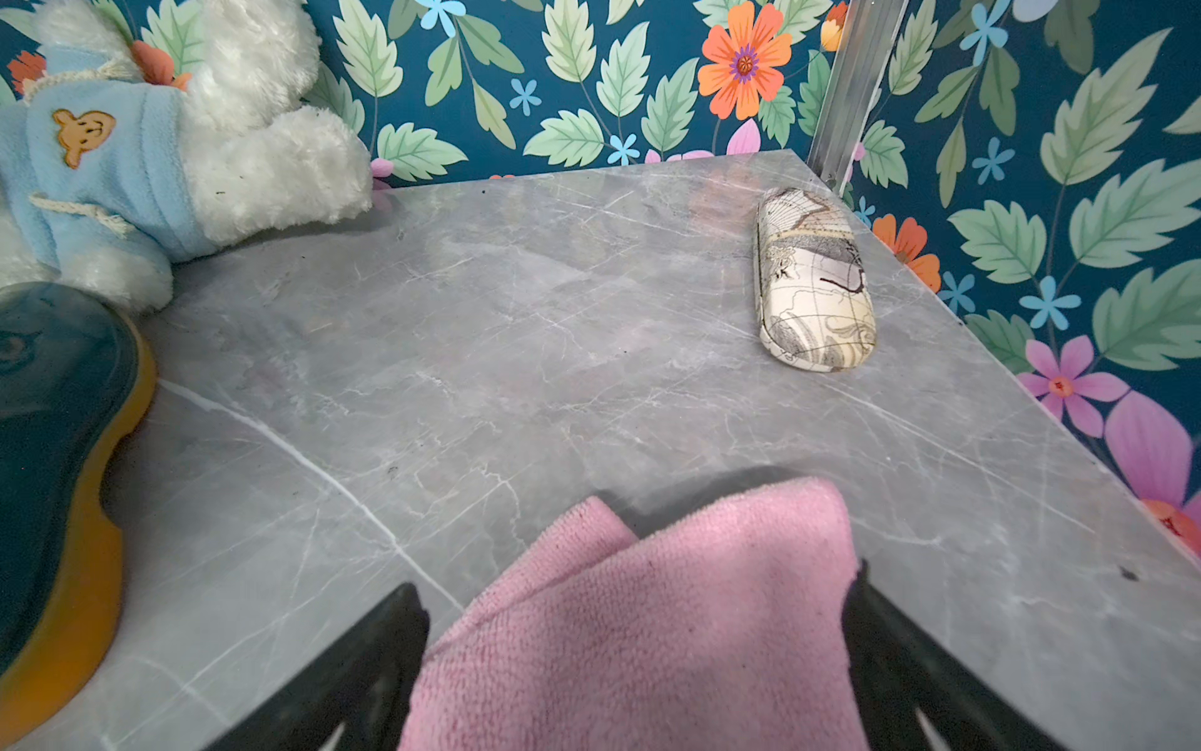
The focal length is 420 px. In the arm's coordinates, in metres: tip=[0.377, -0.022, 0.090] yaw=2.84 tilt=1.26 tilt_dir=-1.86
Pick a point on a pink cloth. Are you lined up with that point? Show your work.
Pink cloth: pixel (665, 643)
Where the gripper would land if lowered vertically: (624, 660)
Offset right in the image ≈ 0.012 m
Offset up in the image ≈ 0.004 m
Image right, in the arm's axes = (cos(yaw), sin(yaw)) = (cos(2.84), sin(2.84)) = (-0.955, 0.297)
Image up, in the arm's axes = (-sin(yaw), cos(yaw)) = (-0.297, -0.955)
Move = offset right × image right + offset up × image up = 0.012 × (-0.955, 0.297) + 0.004 × (-0.297, -0.955) = (-0.013, 0.000) m
Target = tip + move = (0.377, -0.022) + (-0.013, 0.000) = (0.364, -0.022) m
Distance to move = √((-0.013)² + 0.000²) = 0.013 m
Lined up (within 0.02 m)? 0.013 < 0.02, so yes
